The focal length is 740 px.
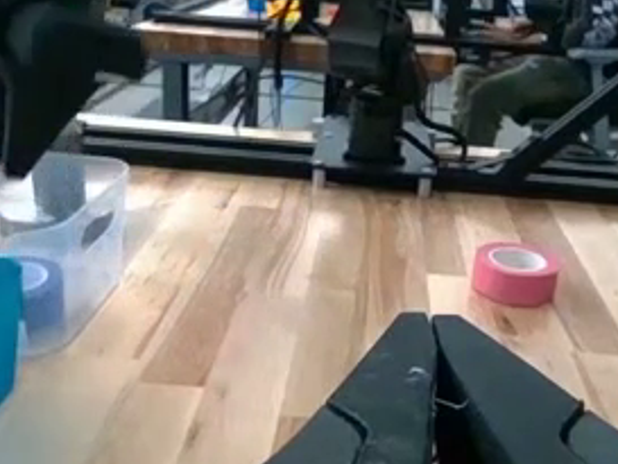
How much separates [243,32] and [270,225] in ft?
3.914

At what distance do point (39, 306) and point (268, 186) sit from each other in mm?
332

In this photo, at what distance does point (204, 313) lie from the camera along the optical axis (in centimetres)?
49.8

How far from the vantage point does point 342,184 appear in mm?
756

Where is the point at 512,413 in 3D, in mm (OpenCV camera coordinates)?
(20, 18, 72)

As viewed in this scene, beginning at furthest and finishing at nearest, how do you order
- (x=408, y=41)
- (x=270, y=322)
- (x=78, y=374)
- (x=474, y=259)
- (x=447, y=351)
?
(x=408, y=41) → (x=474, y=259) → (x=270, y=322) → (x=78, y=374) → (x=447, y=351)

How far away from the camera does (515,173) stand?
2.465ft

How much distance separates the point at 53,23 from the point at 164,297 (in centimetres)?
20.9

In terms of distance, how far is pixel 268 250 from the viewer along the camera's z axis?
0.597 meters

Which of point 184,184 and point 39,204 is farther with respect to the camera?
point 184,184

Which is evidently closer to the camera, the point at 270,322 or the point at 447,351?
the point at 447,351

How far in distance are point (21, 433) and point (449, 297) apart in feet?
0.971

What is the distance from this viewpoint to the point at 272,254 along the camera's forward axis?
1.945ft

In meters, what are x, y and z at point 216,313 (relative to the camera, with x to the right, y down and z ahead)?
(-0.061, 0.055, 0.499)

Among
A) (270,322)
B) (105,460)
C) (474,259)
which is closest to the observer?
(105,460)

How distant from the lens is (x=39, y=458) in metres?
0.363

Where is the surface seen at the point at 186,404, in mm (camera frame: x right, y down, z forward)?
(-66, 94, 406)

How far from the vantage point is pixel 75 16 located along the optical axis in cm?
37.6

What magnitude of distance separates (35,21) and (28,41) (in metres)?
0.011

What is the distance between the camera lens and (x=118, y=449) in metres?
0.369

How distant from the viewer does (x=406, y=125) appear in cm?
80.4

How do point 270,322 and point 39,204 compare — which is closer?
point 270,322

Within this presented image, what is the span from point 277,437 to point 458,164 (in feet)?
1.490
